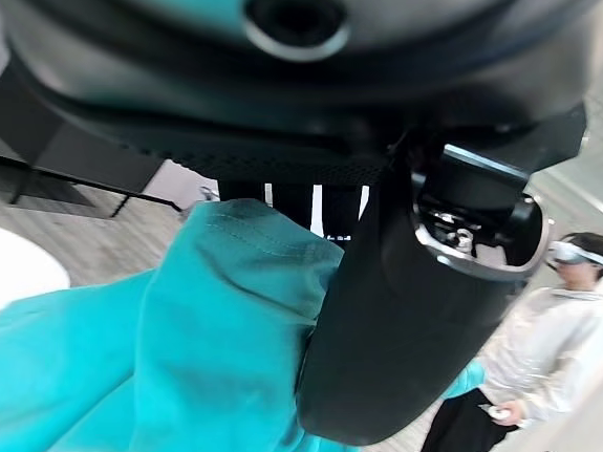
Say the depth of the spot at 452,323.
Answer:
6.5cm
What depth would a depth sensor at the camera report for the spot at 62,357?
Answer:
10.4cm
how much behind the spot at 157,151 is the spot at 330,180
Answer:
2.3cm
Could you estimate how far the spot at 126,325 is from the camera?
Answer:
10.0cm
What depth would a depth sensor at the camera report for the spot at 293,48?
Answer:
5.1cm
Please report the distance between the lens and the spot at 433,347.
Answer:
6.9cm
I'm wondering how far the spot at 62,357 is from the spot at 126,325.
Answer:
2.5cm
